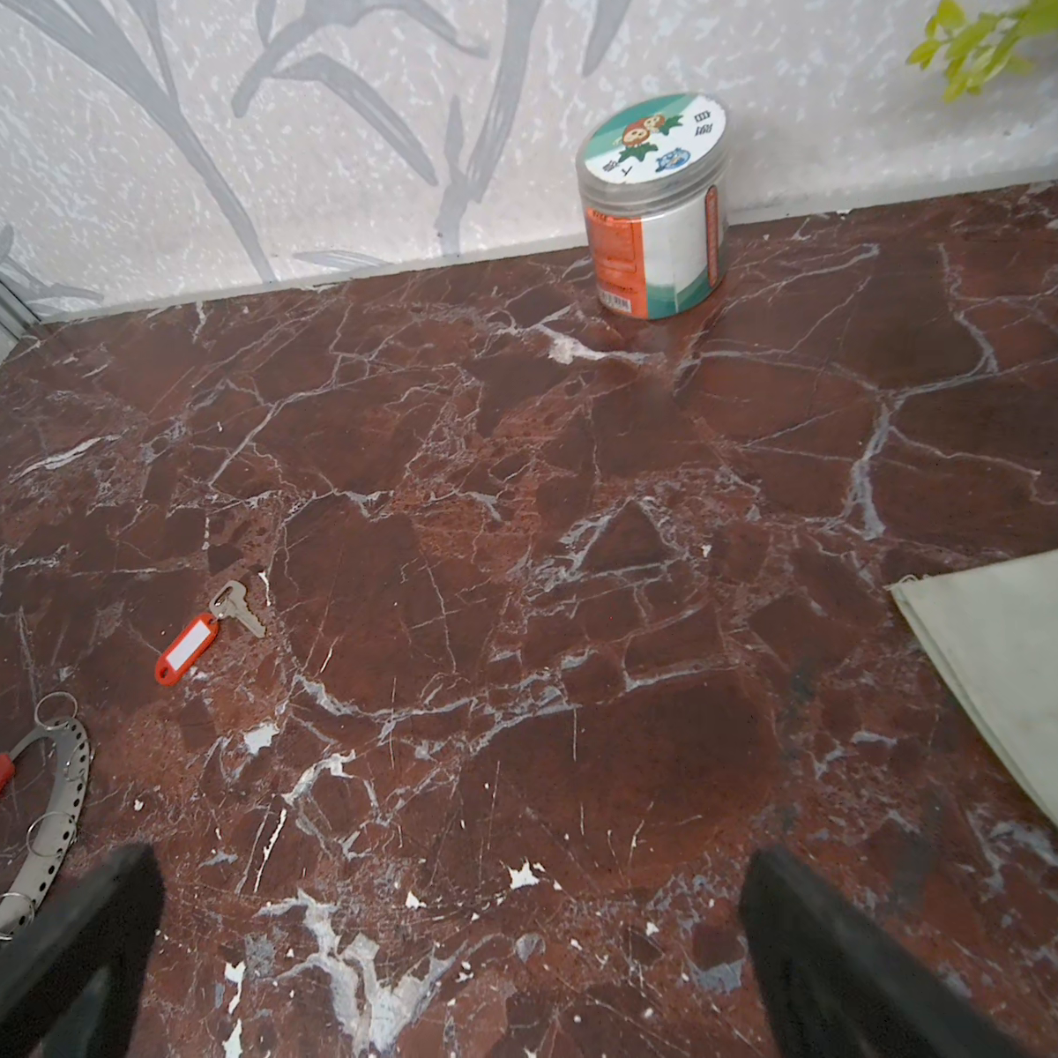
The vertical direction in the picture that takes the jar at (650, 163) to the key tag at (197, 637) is down.
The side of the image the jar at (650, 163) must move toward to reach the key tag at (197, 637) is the left.
